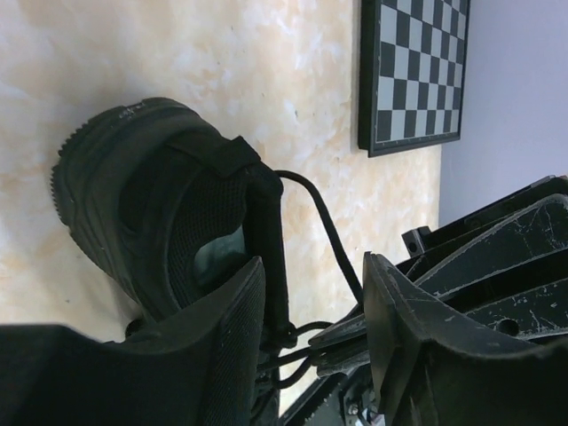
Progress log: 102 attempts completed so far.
the depth at the checkerboard seen at (415, 71) (meters)? No need to be exact. 0.47 metres.
Kindly provide the distance between the spot at (303, 23) and the checkerboard seen at (415, 71). Use meters. No need to be exact. 0.20 metres.
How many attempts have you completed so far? I have completed 102 attempts so far.
Give the 3D distance separating the spot at (73, 80) and the spot at (30, 216). Use meters. No need to be exact. 0.08 metres.
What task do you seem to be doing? Lacing or tying a shoe
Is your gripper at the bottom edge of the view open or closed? It is open, with a gap between its two fingers.
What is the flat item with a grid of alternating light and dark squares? It is a checkerboard in a black frame.
